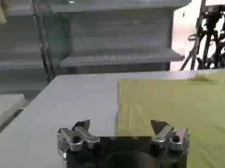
How far away does the T-shirt located at (189, 114) sit from the point where this was shot? (in cm) Roughly is fine.
35 cm.
Guess how far point (100, 52) is from the lens. (in cm) Roughly is fine.
127 cm.
Which of the two, point (206, 17) or point (14, 91), is further from the camera?
Point (14, 91).
Is point (193, 134) further back in the scene than point (26, 54)?
No.
is point (44, 109) closer than 97 cm to the camera
Yes.
Need depth of point (209, 150) from the camera. (in cm) Roughly is fine.
25 cm.
